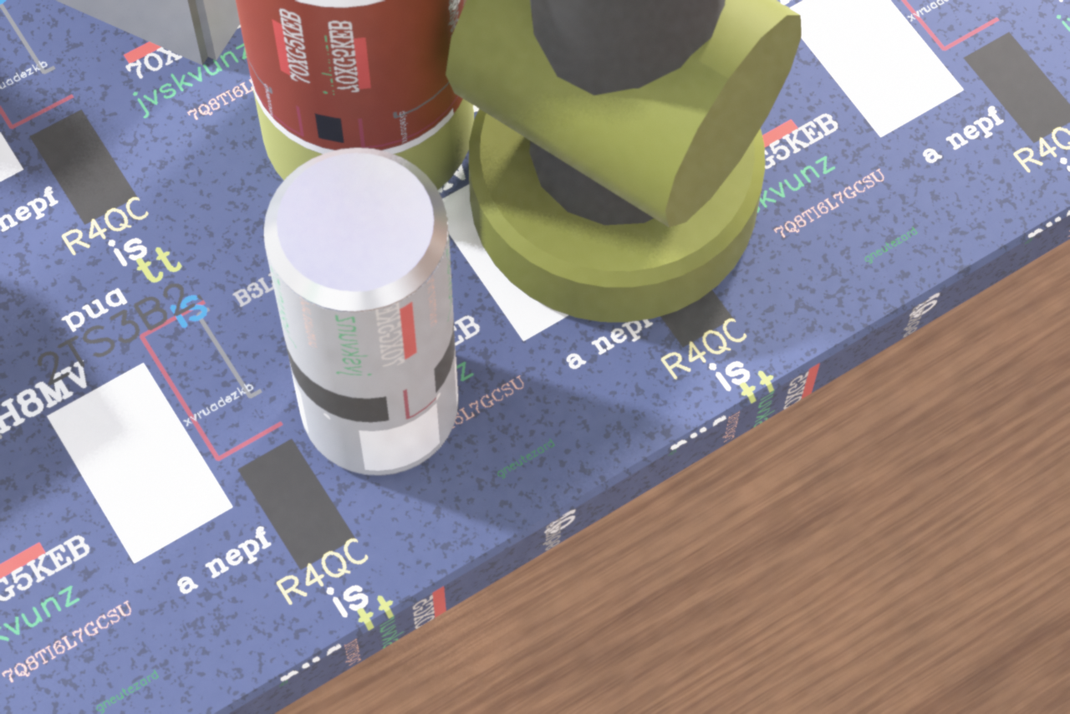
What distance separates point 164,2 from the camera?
32.32 inches

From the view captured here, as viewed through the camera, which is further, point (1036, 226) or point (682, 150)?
point (1036, 226)

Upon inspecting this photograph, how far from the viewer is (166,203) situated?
0.83 meters

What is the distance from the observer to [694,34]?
68.8cm

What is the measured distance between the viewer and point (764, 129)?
33.09 inches

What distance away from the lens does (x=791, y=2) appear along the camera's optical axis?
0.86 metres

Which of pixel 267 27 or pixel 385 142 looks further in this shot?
pixel 385 142

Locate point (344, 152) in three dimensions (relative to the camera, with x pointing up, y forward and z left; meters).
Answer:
(0.060, 0.683, 0.055)

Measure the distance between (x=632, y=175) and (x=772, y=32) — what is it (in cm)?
6.0

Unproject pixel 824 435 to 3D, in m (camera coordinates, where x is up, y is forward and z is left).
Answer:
(-0.061, 1.817, -0.224)

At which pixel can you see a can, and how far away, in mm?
(366,308), 665 mm

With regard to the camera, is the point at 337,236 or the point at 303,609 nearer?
the point at 337,236

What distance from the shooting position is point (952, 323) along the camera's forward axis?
1858mm

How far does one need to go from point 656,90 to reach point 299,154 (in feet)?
0.50

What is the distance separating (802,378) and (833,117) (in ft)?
0.33

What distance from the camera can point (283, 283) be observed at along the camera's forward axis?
67.0 centimetres

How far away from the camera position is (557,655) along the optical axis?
5.713 feet

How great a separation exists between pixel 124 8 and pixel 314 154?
0.340ft
